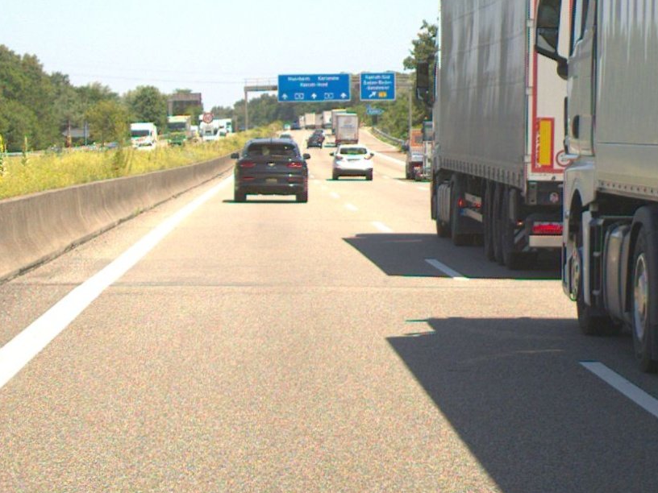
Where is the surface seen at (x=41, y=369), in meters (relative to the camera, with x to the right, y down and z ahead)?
(-1.92, 0.82, 18.46)

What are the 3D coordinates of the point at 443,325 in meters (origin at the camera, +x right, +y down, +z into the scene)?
(0.95, 0.65, 22.85)

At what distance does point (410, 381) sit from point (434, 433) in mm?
3030

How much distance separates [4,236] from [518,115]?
834 centimetres

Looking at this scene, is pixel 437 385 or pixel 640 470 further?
pixel 437 385

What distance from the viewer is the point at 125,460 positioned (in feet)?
43.3

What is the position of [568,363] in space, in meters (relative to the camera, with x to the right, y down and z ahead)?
(1.66, 0.81, 19.19)

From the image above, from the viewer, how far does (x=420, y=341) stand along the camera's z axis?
828 inches

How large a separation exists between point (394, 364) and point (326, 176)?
5347 centimetres

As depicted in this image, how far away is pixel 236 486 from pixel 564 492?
145cm

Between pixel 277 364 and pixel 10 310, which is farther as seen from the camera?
pixel 10 310

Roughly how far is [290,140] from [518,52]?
37.0 metres

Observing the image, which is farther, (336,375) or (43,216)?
(43,216)

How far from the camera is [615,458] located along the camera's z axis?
13500 millimetres

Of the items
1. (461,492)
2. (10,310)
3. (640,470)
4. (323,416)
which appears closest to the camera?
(461,492)

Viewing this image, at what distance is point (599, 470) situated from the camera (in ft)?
42.4

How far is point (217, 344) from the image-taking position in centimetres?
2054

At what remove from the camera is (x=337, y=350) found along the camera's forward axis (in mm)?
20178

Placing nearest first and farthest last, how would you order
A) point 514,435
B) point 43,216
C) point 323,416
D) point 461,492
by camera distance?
point 461,492, point 514,435, point 323,416, point 43,216

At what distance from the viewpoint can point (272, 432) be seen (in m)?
14.6

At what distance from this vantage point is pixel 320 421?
49.3 feet

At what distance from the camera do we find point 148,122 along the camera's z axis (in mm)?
62915

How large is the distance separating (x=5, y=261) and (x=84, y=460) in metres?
15.3
